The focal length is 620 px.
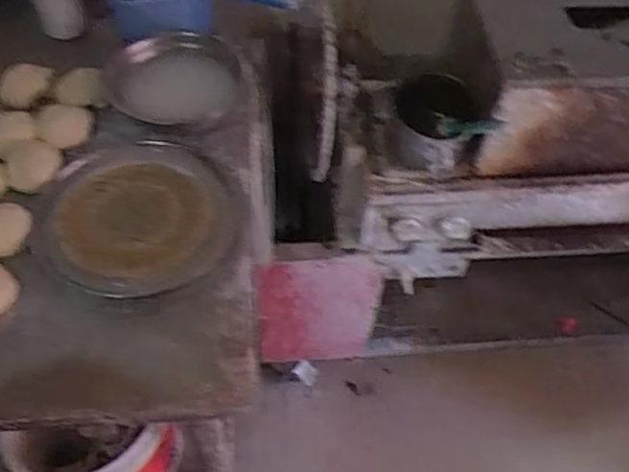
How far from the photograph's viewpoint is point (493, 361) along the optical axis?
1479 mm

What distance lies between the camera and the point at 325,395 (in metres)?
1.486

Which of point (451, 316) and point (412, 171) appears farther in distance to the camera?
point (451, 316)

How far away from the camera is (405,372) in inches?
58.67

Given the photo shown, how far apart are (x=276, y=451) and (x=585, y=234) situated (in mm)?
802

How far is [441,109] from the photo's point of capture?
100.8 cm

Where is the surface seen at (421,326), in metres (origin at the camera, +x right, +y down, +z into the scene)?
(0.254, 0.215, 1.480)

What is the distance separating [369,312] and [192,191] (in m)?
0.572

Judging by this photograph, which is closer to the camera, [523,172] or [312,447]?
[523,172]

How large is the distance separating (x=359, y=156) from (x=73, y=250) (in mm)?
474

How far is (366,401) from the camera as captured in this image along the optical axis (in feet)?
4.824

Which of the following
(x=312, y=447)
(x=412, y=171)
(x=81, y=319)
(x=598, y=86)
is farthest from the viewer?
(x=312, y=447)

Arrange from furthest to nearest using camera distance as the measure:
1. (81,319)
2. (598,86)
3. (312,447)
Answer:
(312,447) > (598,86) > (81,319)

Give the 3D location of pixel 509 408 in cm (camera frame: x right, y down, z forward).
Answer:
(45.7, 40.3, 146.1)

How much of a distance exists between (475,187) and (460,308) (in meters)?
0.526

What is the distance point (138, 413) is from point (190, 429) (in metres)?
0.282

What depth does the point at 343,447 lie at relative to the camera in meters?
1.400

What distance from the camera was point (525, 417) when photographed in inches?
57.37

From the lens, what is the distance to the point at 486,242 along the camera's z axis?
110.4cm

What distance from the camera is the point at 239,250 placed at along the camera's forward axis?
73.8 cm

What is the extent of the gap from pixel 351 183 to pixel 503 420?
77.5cm

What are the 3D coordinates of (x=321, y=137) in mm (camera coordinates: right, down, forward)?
(11, -152, 962)
